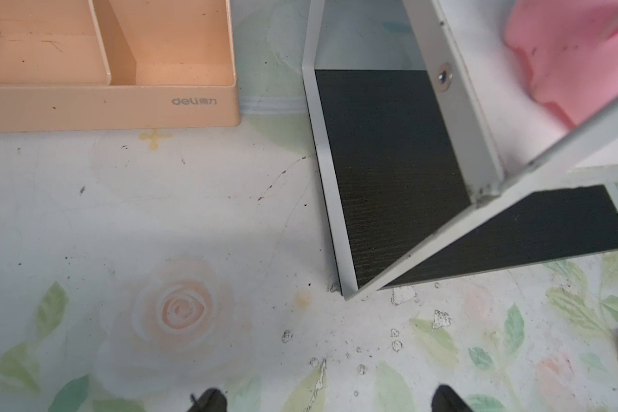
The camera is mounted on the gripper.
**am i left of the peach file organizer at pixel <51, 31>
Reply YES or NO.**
NO

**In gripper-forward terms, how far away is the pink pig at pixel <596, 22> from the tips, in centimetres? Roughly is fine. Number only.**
2

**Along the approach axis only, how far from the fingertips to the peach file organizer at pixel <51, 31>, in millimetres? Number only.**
192

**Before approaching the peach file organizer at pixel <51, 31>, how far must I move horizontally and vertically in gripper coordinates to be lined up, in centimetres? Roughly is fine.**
left: 20 and up: 10

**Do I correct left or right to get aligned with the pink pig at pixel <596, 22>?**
right

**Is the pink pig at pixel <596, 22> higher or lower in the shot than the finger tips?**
higher

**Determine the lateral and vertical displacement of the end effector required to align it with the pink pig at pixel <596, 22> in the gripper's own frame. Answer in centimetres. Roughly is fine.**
right: 6 and up: 9

